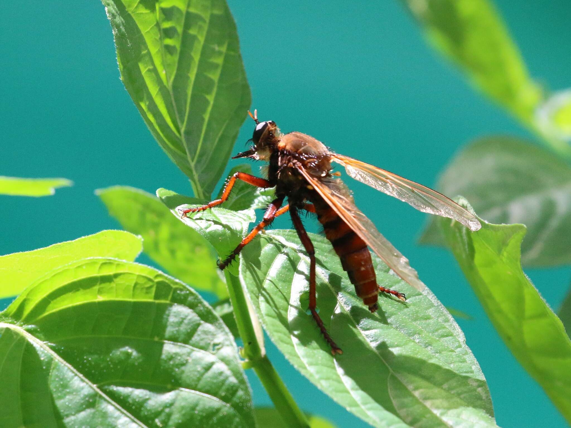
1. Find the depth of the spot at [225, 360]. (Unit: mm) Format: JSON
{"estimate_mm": 77}
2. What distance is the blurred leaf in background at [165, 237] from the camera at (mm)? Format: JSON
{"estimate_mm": 119}
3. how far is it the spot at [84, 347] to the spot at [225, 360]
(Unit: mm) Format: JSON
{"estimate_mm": 14}
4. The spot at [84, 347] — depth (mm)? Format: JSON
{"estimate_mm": 79}
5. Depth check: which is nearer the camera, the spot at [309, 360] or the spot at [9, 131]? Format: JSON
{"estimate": "spot at [309, 360]"}
